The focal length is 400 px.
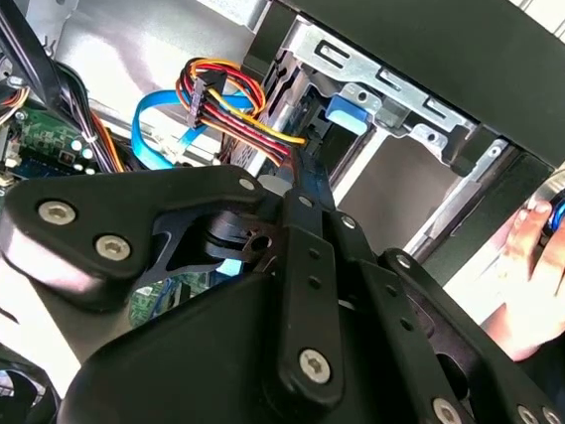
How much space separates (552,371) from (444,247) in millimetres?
511

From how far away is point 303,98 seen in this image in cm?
16.4

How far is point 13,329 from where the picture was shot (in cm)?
7.4

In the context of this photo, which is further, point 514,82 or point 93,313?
point 514,82

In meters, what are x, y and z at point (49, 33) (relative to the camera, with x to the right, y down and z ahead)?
(-0.133, -0.102, 0.217)

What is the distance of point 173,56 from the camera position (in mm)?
287

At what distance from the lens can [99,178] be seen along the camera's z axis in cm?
8.6

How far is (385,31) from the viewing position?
12.7cm

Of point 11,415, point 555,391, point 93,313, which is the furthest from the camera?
point 555,391

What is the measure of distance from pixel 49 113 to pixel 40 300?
278 millimetres

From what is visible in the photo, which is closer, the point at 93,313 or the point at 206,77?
the point at 93,313

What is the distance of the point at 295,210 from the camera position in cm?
12.1

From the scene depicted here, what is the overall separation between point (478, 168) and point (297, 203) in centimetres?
8.7

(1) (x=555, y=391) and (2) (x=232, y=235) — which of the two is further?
(1) (x=555, y=391)

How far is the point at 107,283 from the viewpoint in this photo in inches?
2.65

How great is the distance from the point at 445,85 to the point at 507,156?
46 mm

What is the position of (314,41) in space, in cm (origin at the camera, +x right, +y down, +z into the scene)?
(1.1, -5.7, 13.0)

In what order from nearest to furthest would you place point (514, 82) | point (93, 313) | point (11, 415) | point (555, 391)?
point (93, 313) < point (514, 82) < point (11, 415) < point (555, 391)

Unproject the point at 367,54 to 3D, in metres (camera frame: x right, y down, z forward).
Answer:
(0.029, -0.054, 0.134)

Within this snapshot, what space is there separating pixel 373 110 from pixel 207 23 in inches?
7.03

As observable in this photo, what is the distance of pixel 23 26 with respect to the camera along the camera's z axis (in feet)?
0.522

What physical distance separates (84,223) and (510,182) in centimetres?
15.8

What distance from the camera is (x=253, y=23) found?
12.6 centimetres
